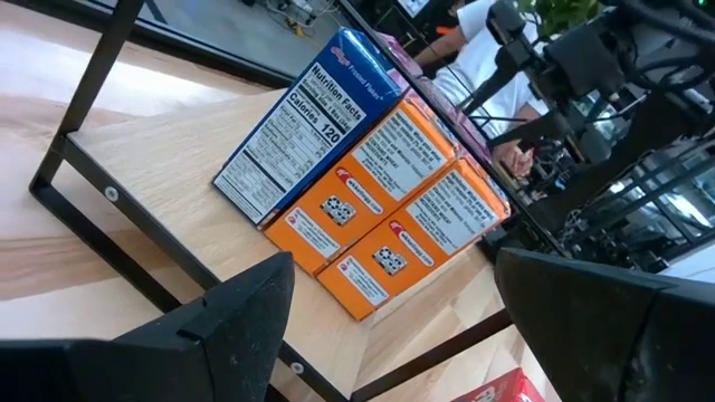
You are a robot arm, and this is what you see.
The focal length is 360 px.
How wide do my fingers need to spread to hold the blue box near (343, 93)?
0.04 metres
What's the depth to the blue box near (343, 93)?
0.17 metres
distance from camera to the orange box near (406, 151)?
0.18 metres
